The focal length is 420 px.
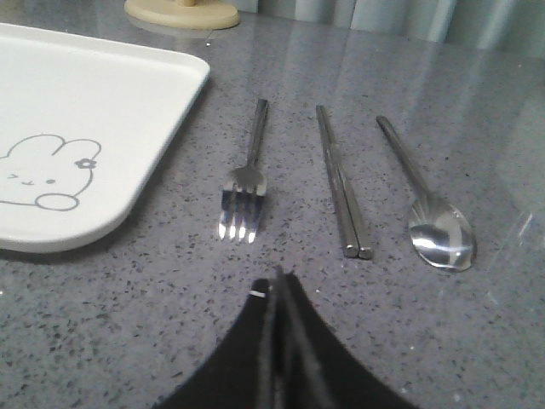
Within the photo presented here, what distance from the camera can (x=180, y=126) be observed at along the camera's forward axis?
30.0 centimetres

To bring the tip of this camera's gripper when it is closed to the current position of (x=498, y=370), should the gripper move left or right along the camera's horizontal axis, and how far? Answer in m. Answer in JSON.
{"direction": "right", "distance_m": 0.088}

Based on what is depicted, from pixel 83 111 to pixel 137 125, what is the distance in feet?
0.136

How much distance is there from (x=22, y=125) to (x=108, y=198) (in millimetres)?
98

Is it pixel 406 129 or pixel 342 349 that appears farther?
pixel 406 129

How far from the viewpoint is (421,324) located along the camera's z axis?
18.1 centimetres

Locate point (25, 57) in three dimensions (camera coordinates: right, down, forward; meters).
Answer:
(-0.205, -0.115, 0.356)

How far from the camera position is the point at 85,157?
0.249 meters

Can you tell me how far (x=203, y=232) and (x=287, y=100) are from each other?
0.195 meters

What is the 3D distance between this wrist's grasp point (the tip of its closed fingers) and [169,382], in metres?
0.057

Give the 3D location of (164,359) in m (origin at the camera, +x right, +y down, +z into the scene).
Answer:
(-0.038, 0.059, 0.152)

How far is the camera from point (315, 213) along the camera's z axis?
23.7 cm

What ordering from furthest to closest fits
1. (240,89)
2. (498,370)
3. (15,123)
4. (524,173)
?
(240,89) > (524,173) > (15,123) > (498,370)

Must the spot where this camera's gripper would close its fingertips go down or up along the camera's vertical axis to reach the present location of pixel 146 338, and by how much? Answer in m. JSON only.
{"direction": "down", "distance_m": 0.022}

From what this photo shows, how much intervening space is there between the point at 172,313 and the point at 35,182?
0.375 ft

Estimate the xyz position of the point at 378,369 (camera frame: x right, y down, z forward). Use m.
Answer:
(0.041, 0.066, 0.160)

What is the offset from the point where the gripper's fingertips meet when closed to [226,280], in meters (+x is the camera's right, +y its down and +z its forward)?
(-0.022, 0.006, 0.070)

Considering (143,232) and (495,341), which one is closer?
(495,341)

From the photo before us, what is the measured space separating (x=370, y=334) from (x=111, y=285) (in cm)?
10.9

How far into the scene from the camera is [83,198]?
21.8 cm

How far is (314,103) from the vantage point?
37.1 cm

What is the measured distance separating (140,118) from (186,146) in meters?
0.046

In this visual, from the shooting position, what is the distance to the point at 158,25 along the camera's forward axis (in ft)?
1.637

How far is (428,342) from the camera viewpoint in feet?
0.569

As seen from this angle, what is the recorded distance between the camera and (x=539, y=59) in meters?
0.636

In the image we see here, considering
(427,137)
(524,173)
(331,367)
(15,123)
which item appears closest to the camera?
(331,367)

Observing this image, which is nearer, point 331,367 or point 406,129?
point 331,367
